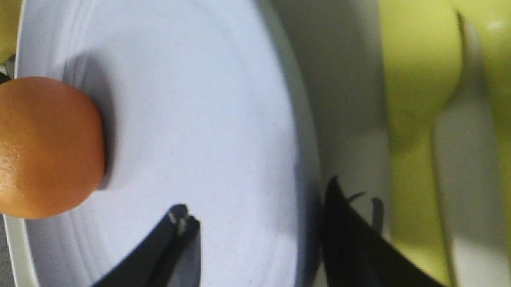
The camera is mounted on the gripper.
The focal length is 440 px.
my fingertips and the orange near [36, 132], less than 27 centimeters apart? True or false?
True

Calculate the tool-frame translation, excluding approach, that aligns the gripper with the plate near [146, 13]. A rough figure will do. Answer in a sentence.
Aligning the claw with the plate near [146, 13] in the gripper's own frame takes 5 centimeters left and 4 centimeters up.

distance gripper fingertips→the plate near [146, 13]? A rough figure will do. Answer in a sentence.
The gap between the jaw tips and the plate near [146, 13] is about 12 centimeters.

